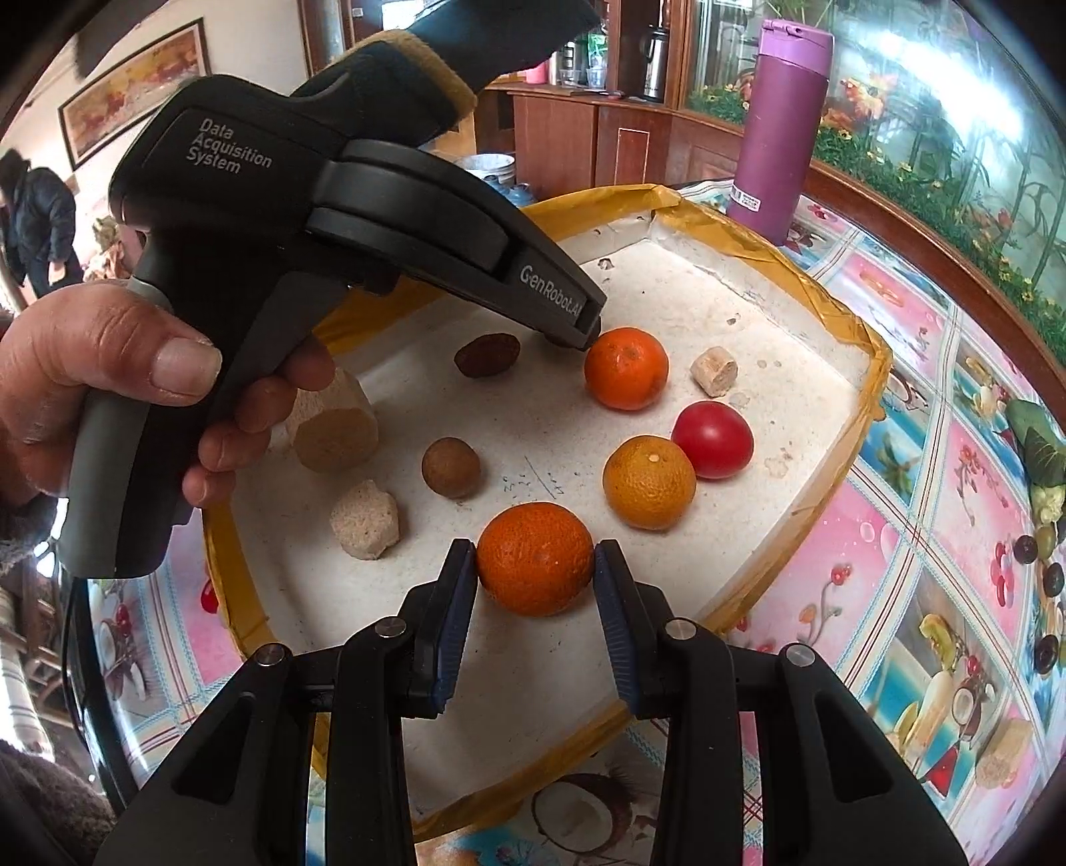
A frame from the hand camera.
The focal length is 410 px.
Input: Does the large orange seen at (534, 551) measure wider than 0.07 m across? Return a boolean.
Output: false
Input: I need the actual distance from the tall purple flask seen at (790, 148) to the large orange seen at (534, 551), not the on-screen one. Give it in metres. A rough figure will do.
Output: Best guess: 0.35 m.
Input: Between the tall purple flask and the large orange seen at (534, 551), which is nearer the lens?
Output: the large orange
